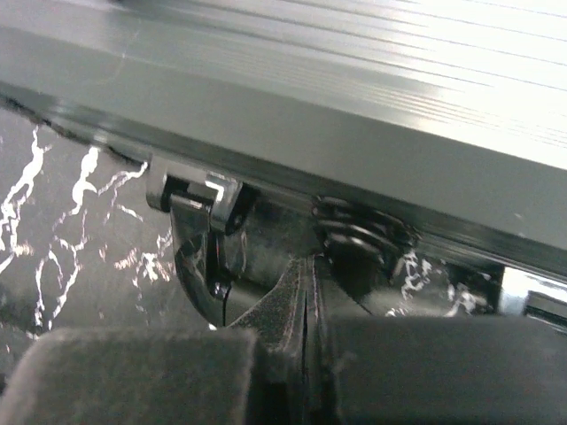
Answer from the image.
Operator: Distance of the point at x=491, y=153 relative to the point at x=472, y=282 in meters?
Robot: My estimate is 0.102 metres.
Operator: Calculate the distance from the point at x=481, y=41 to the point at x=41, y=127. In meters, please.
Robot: Around 0.226 metres, point to point.
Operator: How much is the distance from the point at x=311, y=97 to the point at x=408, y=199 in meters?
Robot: My estimate is 0.028 metres.
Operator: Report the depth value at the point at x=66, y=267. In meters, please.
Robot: That's 0.199 metres.
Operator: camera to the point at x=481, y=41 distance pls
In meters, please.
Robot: 0.073 metres or so.
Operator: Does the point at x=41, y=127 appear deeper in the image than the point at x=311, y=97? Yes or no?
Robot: yes
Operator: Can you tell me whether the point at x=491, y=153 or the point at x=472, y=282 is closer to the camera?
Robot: The point at x=491, y=153 is the nearer one.
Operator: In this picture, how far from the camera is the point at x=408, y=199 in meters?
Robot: I'd say 0.076 metres.
